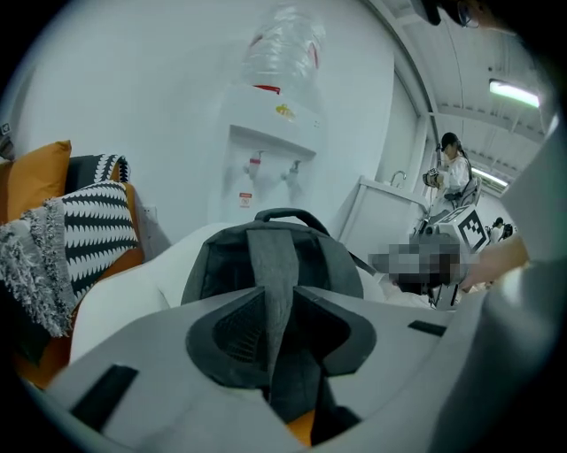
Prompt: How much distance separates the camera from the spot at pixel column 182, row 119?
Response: 38.0 cm

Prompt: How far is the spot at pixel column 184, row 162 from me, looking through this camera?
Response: 45.7 cm

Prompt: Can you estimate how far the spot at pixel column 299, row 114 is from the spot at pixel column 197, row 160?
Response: 44.6 cm

